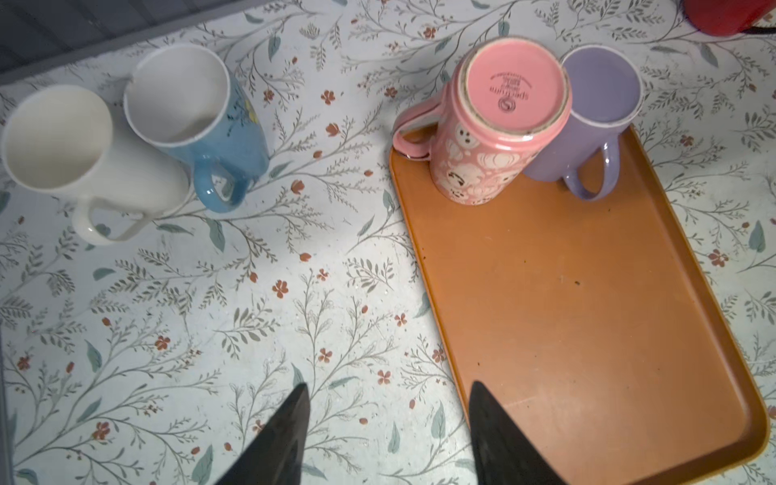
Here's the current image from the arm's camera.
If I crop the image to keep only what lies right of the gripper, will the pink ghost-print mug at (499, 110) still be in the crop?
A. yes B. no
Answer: A.
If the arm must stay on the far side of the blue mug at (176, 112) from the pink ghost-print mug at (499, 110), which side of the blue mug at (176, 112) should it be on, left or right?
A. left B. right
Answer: A.
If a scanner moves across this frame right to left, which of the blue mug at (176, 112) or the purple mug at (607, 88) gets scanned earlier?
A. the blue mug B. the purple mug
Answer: B.
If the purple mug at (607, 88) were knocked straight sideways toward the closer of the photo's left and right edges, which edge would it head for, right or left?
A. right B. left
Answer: A.
